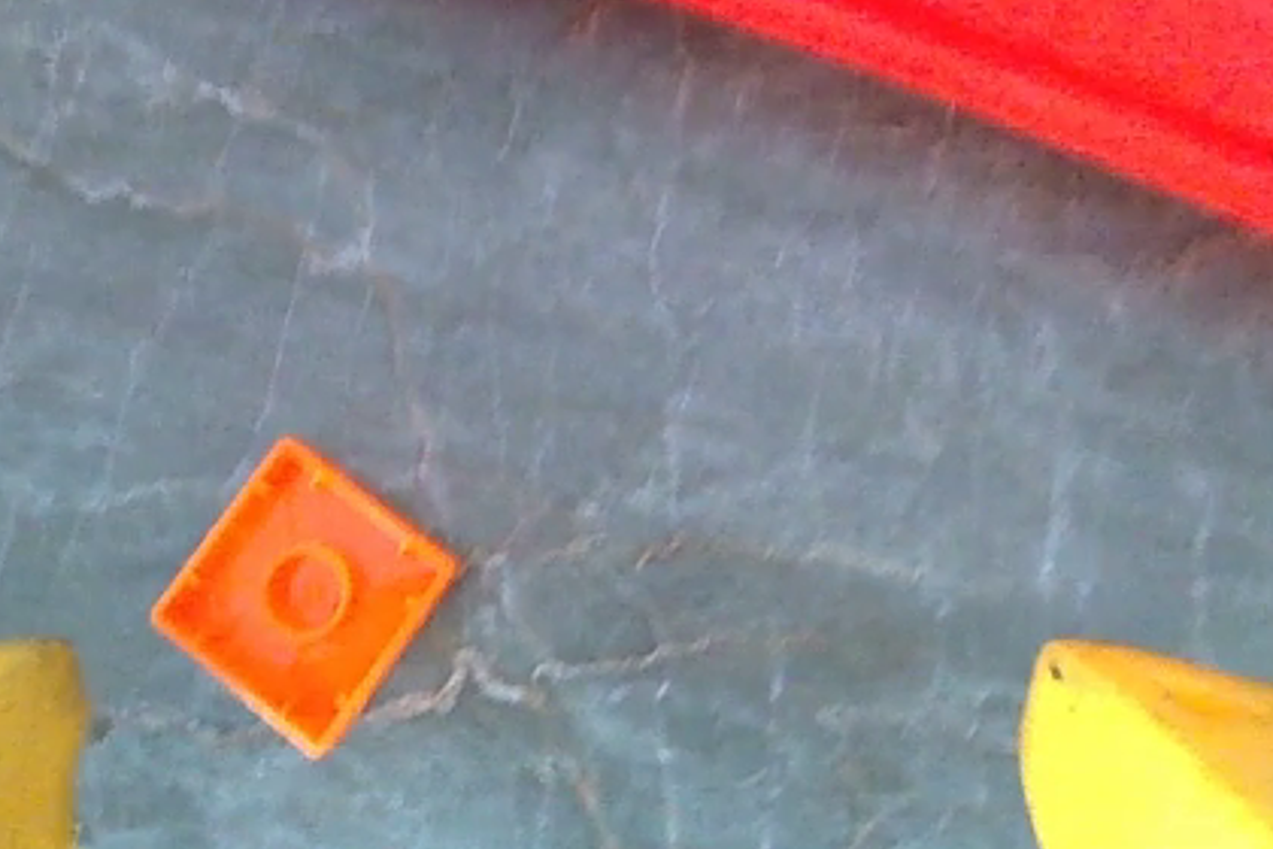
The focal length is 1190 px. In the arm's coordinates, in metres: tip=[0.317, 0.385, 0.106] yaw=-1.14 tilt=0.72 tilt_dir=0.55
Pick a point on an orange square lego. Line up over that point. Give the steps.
Orange square lego: at (304, 592)
Going straight down, the gripper lands at: (615, 639)
Gap right in the image ≈ -0.044 m
Gap up in the image ≈ 0.006 m
Image right, in the arm's axes = (cos(yaw), sin(yaw)) = (cos(-1.14), sin(-1.14)) = (0.418, -0.909)
Image up, in the arm's axes = (-sin(yaw), cos(yaw)) = (0.909, 0.418)
Move = gap right · image right + gap up · image up = -0.044 · (0.418, -0.909) + 0.006 · (0.909, 0.418) = (-0.013, 0.043) m
Target = tip + move = (0.317, 0.385) + (-0.013, 0.043) = (0.304, 0.428) m
Length of the move = √((-0.013)² + 0.043²) = 0.045 m
Already lined up (within 0.02 m)? 0.045 ≥ 0.02, so no
